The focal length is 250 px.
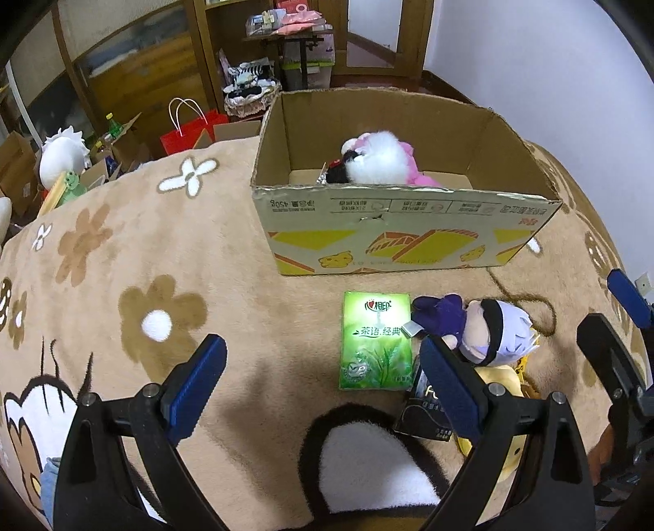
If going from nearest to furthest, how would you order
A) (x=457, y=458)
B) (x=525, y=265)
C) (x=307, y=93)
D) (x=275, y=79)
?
(x=457, y=458) → (x=307, y=93) → (x=525, y=265) → (x=275, y=79)

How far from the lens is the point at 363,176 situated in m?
0.161

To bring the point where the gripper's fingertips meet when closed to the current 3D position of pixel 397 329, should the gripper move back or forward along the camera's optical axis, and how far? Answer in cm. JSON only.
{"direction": "forward", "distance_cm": 4.3}

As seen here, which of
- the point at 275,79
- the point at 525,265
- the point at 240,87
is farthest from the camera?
the point at 275,79

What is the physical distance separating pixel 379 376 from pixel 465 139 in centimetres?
27.0

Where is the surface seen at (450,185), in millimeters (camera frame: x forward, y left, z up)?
(277, -159, 102)

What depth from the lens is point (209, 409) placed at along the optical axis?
16.8 cm

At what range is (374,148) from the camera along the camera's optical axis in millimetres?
161

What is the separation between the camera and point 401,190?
129 mm

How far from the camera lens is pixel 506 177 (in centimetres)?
20.6

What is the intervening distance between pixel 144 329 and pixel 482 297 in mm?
332

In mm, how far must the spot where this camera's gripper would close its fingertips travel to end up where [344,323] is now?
52

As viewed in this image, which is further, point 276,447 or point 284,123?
point 284,123

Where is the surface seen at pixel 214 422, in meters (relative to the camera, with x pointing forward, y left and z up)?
(0.162, 0.088, -0.125)

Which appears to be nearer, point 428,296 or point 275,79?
point 428,296

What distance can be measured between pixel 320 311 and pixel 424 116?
22.4cm

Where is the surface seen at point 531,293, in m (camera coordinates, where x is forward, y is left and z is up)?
(0.206, -0.227, -0.028)

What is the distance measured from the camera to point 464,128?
221 millimetres

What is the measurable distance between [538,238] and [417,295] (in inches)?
8.16

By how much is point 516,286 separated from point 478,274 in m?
0.052

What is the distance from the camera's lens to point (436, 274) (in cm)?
22.5

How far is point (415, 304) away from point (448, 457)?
5.47 inches

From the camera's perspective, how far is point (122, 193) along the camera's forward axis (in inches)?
11.66

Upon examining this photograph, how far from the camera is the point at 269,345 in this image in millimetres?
196

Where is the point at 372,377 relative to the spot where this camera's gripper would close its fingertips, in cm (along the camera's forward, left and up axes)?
(2.8, -3.4, -4.0)

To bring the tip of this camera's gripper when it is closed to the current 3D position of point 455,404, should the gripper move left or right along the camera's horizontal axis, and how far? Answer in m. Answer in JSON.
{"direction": "right", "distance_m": 0.048}

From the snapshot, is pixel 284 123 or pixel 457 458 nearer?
pixel 457 458
